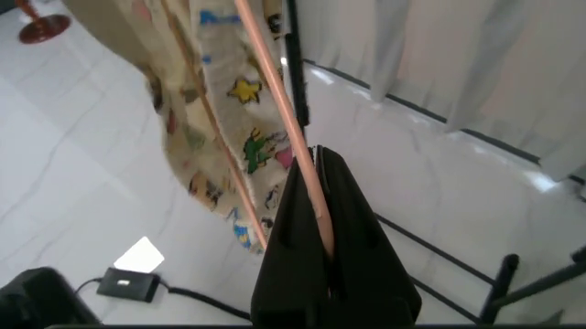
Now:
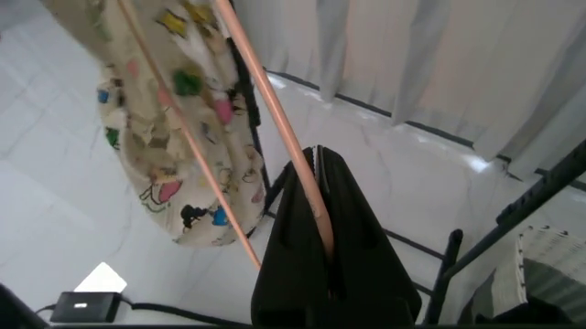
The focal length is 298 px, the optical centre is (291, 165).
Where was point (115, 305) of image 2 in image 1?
[154, 287]
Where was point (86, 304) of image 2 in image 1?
[128, 282]
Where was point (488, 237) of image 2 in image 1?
[558, 273]
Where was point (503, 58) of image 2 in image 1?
out of view
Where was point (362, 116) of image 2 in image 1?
[413, 120]
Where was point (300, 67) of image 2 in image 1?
[352, 63]
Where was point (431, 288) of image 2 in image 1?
[477, 314]
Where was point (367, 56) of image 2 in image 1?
[426, 56]
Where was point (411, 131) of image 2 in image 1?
[467, 140]
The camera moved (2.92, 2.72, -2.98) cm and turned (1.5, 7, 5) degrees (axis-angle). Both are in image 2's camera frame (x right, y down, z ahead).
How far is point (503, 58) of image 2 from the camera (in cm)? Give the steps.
Match in image 1: out of view, so can't triangulate
Depth: about 106.0 cm
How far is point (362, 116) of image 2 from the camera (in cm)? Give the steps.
Match in image 1: (413, 120)
Lens distortion: small
Without the rotation = (413, 120) rotated by (-1.5, -7, -5) degrees = (368, 121)
Shift in x = 368 - 362 = 6 px, too small to triangulate
Depth: about 152.3 cm
